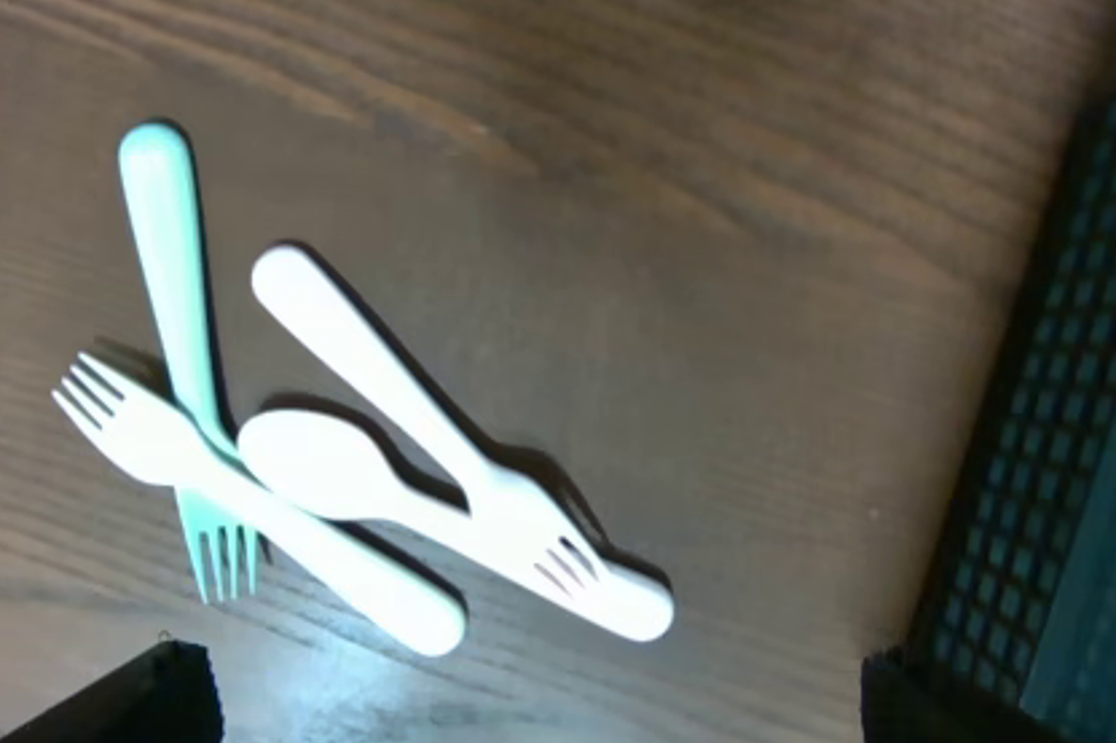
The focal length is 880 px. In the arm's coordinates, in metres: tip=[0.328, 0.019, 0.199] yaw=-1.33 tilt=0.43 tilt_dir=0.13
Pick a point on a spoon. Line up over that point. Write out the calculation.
Spoon: pixel (336, 478)
Spot straight below the gripper: (496, 465)
Offset right in the image ≈ -0.054 m
Offset up in the image ≈ -0.006 m
Image right, in the arm's axes = (cos(yaw), sin(yaw)) = (cos(-1.33), sin(-1.33)) = (0.238, -0.971)
Image up, in the arm's axes = (-sin(yaw), cos(yaw)) = (0.971, 0.238)
Move = offset right × image right + offset up × image up = -0.054 × (0.238, -0.971) + (-0.006) × (0.971, 0.238) = (-0.019, 0.051) m
New position = tip + move = (0.328, 0.019) + (-0.019, 0.051) = (0.309, 0.070) m
Length of the move = √((-0.019)² + 0.051²) = 0.054 m
Lined up before the move (within 0.02 m)? 0.054 ≥ 0.02, so no
